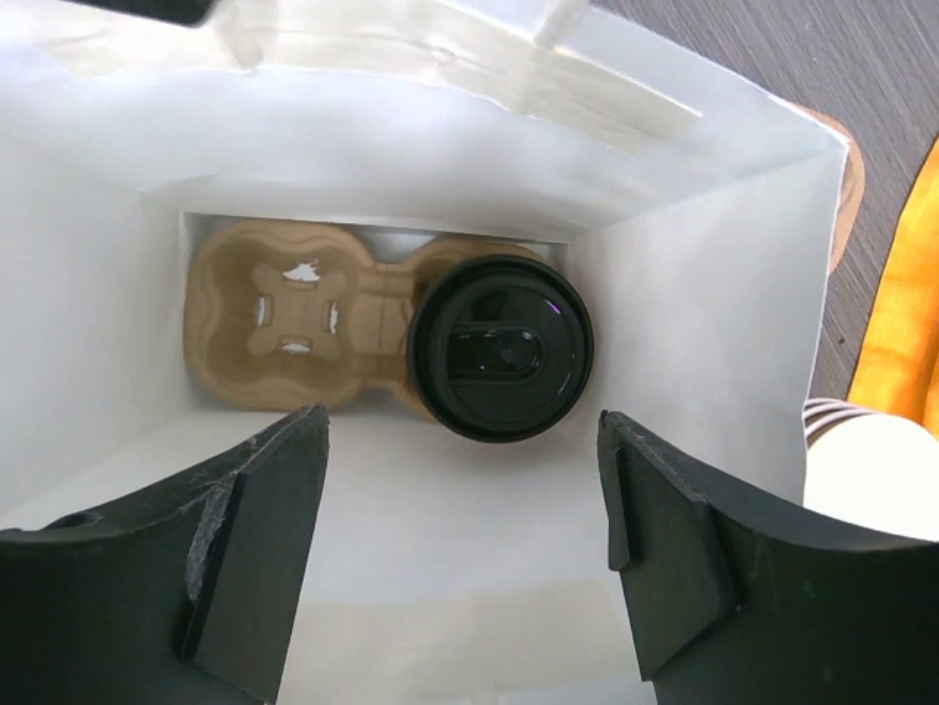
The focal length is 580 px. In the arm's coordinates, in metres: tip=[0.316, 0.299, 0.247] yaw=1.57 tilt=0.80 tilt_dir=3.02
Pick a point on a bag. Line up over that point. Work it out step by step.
Bag: pixel (637, 143)
Spot straight below the gripper: (436, 373)
Gap right in the picture: about 0.045 m
Gap up in the picture: about 0.072 m
Picture right, in the arm's axes = (cos(yaw), sin(yaw)) = (cos(1.57), sin(1.57)) = (0.001, 1.000)
Picture up, in the arm's axes = (-sin(yaw), cos(yaw)) = (-1.000, 0.001)
Move = gap right * picture right + gap up * picture up = 0.045 * (0.001, 1.000) + 0.072 * (-1.000, 0.001) = (-0.072, 0.045) m
Target = tip + move = (0.316, 0.299) + (-0.072, 0.045) = (0.244, 0.344) m
Distance to move = sqrt((-0.072)^2 + 0.045^2) = 0.085 m
Lined up before the move (within 0.02 m)? 0.085 >= 0.02, so no
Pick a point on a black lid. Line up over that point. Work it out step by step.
Black lid: pixel (501, 338)
Spot straight below the gripper: (436, 373)
Gap right in the picture: about 0.028 m
Gap up in the picture: about 0.015 m
Picture right, in the arm's axes = (cos(yaw), sin(yaw)) = (cos(1.57), sin(1.57)) = (0.001, 1.000)
Picture up, in the arm's axes = (-sin(yaw), cos(yaw)) = (-1.000, 0.001)
Move = gap right * picture right + gap up * picture up = 0.028 * (0.001, 1.000) + 0.015 * (-1.000, 0.001) = (-0.015, 0.028) m
Target = tip + move = (0.316, 0.299) + (-0.015, 0.028) = (0.301, 0.327) m
Distance to move = sqrt((-0.015)^2 + 0.028^2) = 0.032 m
Lined up before the move (within 0.02 m)? 0.032 >= 0.02, so no
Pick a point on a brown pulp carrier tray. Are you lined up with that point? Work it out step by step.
Brown pulp carrier tray: pixel (298, 322)
Spot straight below the gripper: (436, 373)
Gap right in the picture: about -0.080 m
Gap up in the picture: about 0.017 m
Picture right, in the arm's axes = (cos(yaw), sin(yaw)) = (cos(1.57), sin(1.57)) = (0.001, 1.000)
Picture up, in the arm's axes = (-sin(yaw), cos(yaw)) = (-1.000, 0.001)
Move = gap right * picture right + gap up * picture up = -0.080 * (0.001, 1.000) + 0.017 * (-1.000, 0.001) = (-0.017, -0.080) m
Target = tip + move = (0.316, 0.299) + (-0.017, -0.080) = (0.299, 0.219) m
Distance to move = sqrt((-0.017)^2 + (-0.080)^2) = 0.082 m
Lined up (within 0.02 m)? 0.082 >= 0.02, so no
